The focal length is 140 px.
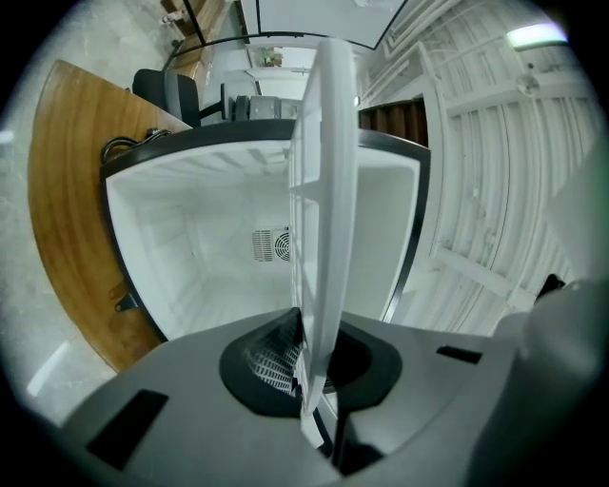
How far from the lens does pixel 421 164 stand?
0.135 m

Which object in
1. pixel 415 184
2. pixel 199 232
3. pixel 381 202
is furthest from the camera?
pixel 199 232

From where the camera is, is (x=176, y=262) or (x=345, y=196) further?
(x=176, y=262)

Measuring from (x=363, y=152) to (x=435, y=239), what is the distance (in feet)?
5.968

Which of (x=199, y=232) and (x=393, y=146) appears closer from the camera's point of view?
(x=393, y=146)

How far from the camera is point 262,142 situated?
0.403 ft

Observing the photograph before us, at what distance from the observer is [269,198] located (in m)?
0.311

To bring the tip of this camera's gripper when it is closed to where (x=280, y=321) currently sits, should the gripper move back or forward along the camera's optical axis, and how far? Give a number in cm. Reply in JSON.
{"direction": "back", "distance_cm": 2.6}

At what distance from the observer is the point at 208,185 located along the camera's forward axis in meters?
0.269

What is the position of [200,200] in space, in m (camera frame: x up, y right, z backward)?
(0.093, -0.239, -0.281)

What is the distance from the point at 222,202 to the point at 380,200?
322mm

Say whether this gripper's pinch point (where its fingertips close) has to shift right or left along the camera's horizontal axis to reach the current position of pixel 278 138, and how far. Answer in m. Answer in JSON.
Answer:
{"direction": "left", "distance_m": 0.033}

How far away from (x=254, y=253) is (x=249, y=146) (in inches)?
10.62

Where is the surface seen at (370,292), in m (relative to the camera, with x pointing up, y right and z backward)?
(-0.092, 0.117, -0.233)

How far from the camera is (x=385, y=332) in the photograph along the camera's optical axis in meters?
0.062

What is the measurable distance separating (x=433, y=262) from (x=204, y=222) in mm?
2073

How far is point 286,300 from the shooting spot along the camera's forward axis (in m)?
0.392

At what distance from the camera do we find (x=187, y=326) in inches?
9.87

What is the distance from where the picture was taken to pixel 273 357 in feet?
0.247

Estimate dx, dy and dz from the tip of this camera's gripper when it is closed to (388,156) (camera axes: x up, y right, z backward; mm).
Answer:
(150, 88, -27)

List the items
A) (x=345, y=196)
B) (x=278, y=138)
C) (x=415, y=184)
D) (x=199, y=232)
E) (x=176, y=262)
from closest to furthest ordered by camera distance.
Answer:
(x=345, y=196) < (x=278, y=138) < (x=415, y=184) < (x=176, y=262) < (x=199, y=232)

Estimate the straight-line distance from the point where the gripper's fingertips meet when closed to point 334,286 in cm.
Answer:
6.3

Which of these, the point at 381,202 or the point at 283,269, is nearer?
the point at 381,202

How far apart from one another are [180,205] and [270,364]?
0.347 meters

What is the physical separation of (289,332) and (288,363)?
30 mm

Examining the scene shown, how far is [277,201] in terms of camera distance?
0.315m

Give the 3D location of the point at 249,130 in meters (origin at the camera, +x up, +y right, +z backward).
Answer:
(0.105, -0.052, -0.112)
